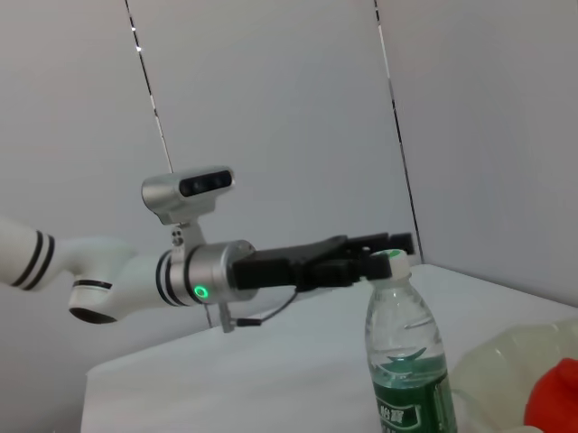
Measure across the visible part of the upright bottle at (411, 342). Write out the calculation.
Physical size ≈ 5.7 cm
Opposite edges: (367, 350), (441, 338)
Size in pixels = √((441 - 367)² + (350 - 338)²) = 75 px
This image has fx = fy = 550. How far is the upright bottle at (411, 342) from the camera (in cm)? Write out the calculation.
Distance = focal length × physical size / size in pixels = 550 × 5.7 / 75 = 41.8 cm
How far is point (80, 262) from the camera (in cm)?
54.8
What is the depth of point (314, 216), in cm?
96.3
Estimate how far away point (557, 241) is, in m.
0.715
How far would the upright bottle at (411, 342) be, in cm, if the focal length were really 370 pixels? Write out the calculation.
Distance = focal length × physical size / size in pixels = 370 × 5.7 / 75 = 28.1 cm
